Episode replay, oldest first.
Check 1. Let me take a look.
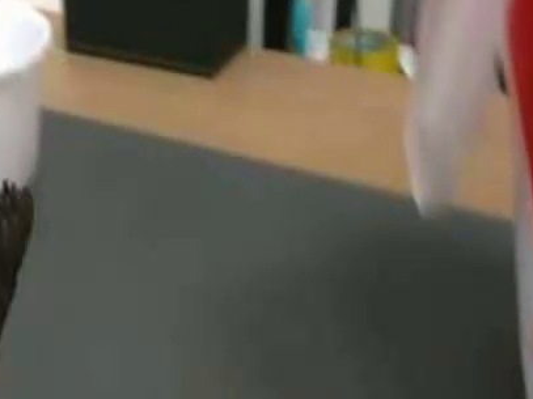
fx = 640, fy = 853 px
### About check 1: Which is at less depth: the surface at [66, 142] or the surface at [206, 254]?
the surface at [206, 254]

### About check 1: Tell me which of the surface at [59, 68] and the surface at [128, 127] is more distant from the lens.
the surface at [59, 68]

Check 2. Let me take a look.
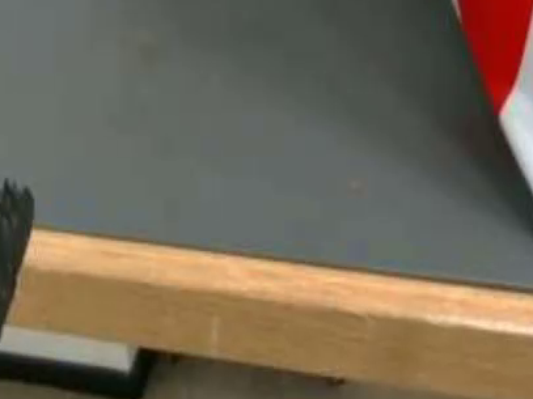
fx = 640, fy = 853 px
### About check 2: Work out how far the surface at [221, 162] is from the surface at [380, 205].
2.7 inches

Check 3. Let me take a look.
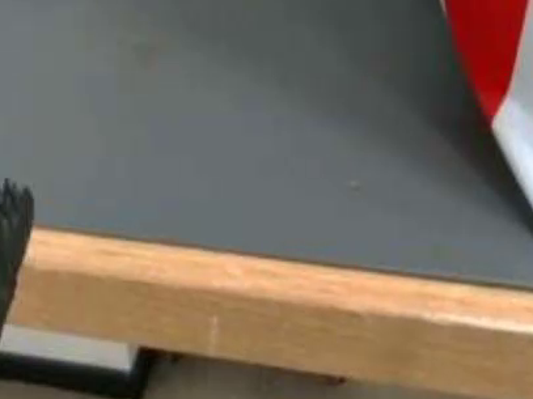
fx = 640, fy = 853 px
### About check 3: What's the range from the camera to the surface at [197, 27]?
14.7 inches

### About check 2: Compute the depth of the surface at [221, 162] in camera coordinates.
10.8 inches

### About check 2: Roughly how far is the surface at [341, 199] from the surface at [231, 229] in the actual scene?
1.8 inches

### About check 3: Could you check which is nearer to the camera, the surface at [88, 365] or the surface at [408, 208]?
the surface at [408, 208]

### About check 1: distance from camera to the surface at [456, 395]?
14.9 inches

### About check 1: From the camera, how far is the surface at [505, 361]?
15.7 inches

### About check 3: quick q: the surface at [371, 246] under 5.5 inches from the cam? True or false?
false

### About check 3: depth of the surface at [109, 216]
9.9 inches

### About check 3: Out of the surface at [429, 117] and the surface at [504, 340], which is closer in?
the surface at [504, 340]

